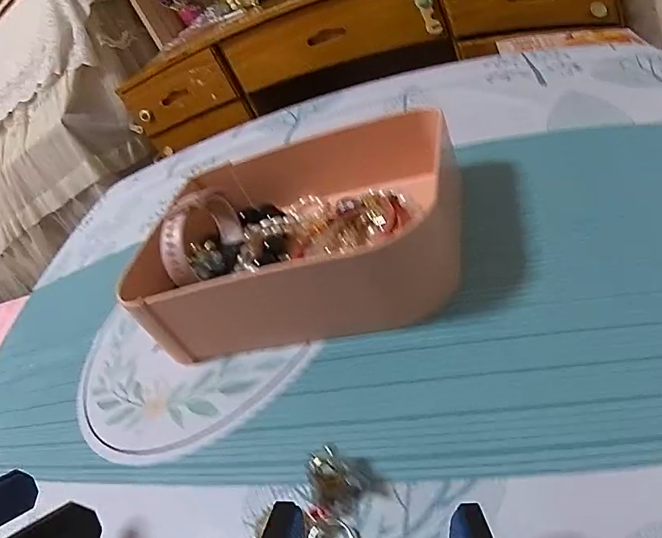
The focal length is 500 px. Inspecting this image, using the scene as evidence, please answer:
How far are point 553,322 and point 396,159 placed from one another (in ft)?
0.570

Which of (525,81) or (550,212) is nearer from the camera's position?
(550,212)

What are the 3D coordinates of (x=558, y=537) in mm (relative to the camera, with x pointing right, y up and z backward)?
(78, -89, -139)

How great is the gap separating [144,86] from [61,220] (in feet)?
2.148

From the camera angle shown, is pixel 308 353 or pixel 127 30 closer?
pixel 308 353

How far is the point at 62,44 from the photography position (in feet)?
4.542

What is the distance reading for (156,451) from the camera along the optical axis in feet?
0.824

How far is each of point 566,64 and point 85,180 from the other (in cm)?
150.1

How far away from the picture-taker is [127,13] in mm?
1515

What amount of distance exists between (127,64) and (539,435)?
175.7cm

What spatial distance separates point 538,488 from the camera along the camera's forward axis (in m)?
0.156

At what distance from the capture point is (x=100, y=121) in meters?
1.481

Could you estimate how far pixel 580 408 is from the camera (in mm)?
173

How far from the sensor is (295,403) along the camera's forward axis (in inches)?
9.24

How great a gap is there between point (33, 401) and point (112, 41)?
152.9 centimetres

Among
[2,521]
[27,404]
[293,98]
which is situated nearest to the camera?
[2,521]

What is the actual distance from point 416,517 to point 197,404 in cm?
14.5

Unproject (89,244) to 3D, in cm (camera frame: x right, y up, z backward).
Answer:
(-29.1, 4.4, -55.6)

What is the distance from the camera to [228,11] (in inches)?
60.43

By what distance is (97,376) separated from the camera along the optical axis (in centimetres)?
33.4

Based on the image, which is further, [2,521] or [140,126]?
[140,126]

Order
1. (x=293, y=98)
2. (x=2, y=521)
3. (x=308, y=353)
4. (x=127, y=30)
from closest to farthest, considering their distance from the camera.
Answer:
(x=2, y=521) < (x=308, y=353) < (x=293, y=98) < (x=127, y=30)

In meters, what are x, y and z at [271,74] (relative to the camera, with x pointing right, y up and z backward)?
(-0.155, 0.505, -1.206)
